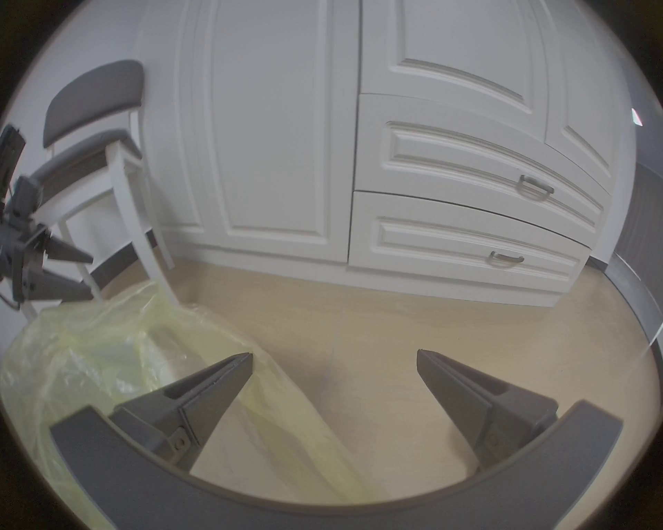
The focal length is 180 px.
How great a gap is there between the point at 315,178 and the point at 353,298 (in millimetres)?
307

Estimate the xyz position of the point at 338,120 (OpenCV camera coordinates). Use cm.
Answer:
(1.3, -26.4, 27.2)

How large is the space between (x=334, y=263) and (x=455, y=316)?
0.35 m

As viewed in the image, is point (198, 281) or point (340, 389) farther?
point (198, 281)

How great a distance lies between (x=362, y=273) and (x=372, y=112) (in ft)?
1.18

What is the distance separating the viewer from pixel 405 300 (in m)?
0.46

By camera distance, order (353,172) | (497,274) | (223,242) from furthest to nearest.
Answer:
(223,242), (497,274), (353,172)

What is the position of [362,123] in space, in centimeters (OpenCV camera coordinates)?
(5.5, -25.2, 26.6)

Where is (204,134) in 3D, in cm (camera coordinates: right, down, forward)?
(-31.0, -31.9, 31.6)

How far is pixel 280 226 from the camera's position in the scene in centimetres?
42.9

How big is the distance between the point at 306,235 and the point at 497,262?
0.48 m

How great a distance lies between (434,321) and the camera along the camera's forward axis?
0.40 m

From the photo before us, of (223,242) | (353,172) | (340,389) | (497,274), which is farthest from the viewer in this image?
(223,242)

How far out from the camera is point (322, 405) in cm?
25.3

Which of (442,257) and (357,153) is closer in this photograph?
(357,153)

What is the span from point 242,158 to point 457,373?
480 mm

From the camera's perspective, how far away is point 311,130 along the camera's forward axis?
0.956 ft

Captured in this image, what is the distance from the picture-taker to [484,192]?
274 mm

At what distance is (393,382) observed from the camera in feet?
0.94

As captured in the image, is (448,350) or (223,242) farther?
(223,242)

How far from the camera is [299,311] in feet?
1.41

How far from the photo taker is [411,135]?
25.8cm

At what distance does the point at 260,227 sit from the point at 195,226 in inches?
10.40
